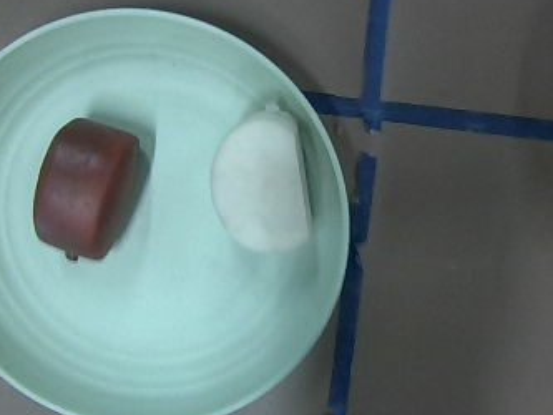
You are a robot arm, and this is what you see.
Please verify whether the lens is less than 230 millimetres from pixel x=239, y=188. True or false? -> false
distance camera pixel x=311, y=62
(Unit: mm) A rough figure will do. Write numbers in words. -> three hundred seventy-nine millimetres
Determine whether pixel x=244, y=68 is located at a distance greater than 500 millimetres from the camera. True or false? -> false
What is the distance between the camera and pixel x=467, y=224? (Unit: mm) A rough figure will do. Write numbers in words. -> three hundred eighty-six millimetres
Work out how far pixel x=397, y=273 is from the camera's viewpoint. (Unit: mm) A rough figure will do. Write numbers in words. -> three hundred ninety-two millimetres
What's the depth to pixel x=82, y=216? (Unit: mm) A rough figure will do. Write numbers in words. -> three hundred fifty-four millimetres
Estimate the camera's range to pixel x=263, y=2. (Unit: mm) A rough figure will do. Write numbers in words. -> three hundred seventy-six millimetres
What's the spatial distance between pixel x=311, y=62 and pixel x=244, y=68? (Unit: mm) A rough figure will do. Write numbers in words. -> thirty-six millimetres
